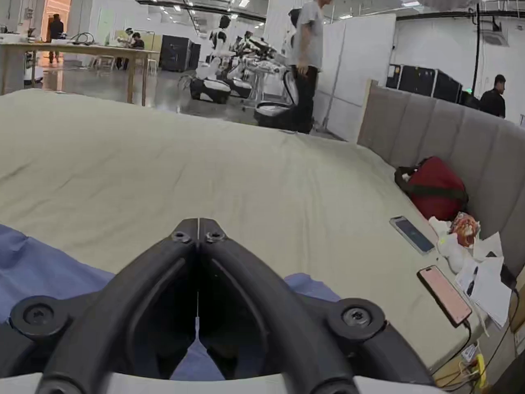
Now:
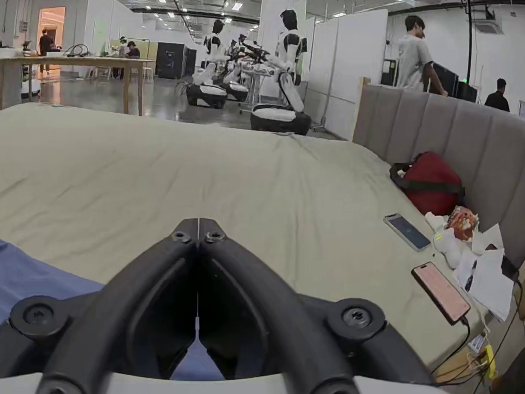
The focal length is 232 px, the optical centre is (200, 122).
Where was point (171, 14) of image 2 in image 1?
[177, 7]
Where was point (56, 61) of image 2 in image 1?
[61, 49]
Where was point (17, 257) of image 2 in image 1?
[19, 247]
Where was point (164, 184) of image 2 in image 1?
[172, 176]
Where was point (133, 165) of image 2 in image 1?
[139, 155]
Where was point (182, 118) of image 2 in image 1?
[184, 112]
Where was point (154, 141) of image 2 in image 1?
[161, 132]
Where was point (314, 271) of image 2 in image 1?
[325, 269]
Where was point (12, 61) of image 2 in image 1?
[16, 47]
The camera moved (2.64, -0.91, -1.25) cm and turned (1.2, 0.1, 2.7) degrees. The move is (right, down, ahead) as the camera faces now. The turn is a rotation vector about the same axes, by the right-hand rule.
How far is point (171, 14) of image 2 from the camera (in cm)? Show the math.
Same point in image 1: (177, 7)
Lens distortion: too large to triangulate
Depth: about 748.7 cm
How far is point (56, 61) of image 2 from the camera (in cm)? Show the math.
Same point in image 1: (61, 49)
Lens distortion: too large to triangulate
Depth: about 184.7 cm
